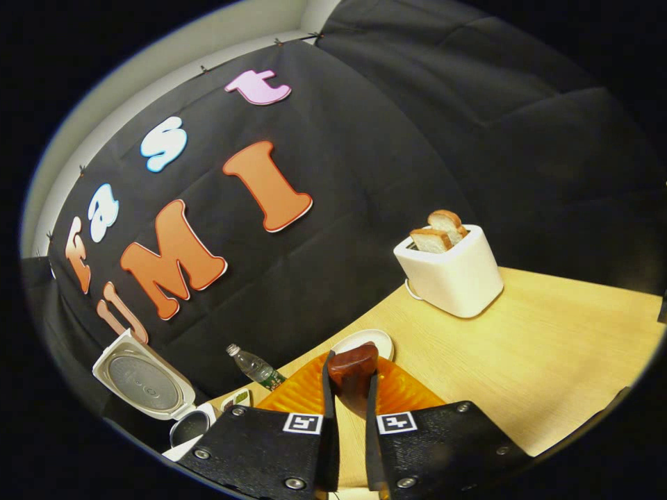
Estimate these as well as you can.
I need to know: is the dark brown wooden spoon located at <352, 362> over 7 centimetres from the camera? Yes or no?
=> yes
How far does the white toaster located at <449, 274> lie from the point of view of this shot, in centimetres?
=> 31.8
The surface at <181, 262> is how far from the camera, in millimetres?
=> 576
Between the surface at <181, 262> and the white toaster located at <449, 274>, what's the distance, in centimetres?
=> 70.9
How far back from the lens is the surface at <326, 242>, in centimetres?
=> 65.6
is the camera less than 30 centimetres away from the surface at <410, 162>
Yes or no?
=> no
